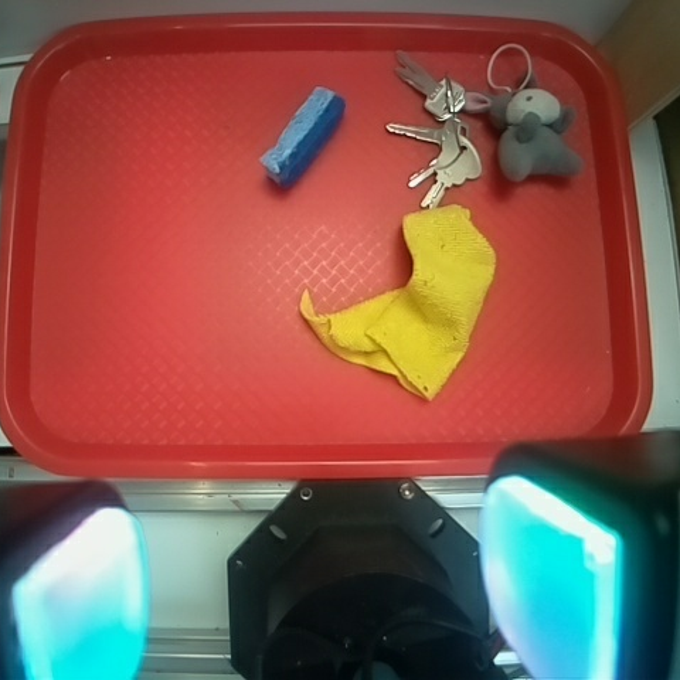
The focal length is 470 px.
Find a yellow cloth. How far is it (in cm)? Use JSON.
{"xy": [420, 303], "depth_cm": 27.1}
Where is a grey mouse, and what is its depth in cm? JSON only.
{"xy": [533, 139], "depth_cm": 27.8}
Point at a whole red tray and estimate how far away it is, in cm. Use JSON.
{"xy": [173, 369], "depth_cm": 29.3}
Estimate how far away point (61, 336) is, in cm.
29.4
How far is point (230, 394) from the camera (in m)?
0.29
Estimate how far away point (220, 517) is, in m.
0.29
